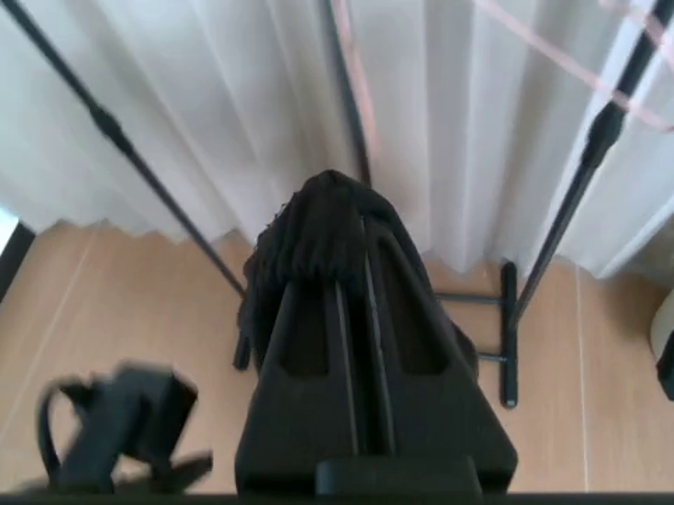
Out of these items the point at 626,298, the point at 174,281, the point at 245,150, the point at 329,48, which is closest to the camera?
the point at 329,48

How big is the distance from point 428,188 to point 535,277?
0.324 m

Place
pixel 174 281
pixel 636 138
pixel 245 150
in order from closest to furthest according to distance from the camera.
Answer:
pixel 636 138, pixel 245 150, pixel 174 281

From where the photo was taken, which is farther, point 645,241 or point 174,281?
point 174,281

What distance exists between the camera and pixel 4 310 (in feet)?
5.202

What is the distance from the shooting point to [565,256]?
1.306m

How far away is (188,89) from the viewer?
0.908 meters

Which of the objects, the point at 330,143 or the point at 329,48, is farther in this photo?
the point at 330,143

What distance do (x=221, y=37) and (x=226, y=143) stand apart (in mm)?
340

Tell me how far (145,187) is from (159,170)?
15.1cm

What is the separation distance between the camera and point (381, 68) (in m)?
0.767

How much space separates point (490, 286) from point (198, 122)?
90.6 cm

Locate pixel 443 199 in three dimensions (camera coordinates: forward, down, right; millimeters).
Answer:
(1093, -124, 246)

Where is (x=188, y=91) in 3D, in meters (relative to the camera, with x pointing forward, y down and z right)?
(0.915, -0.327, -0.302)

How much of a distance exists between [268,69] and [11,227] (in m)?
1.364

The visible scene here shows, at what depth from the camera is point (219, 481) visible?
1.211m

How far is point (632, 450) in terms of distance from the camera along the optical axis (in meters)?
1.103

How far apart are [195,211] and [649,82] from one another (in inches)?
44.99

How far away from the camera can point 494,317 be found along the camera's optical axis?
129.9cm

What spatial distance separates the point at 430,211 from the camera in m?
1.197

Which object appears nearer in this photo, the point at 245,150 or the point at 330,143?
the point at 330,143

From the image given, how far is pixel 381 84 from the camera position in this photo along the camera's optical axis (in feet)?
2.606

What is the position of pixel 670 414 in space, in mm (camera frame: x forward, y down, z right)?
(1124, 385, 789)
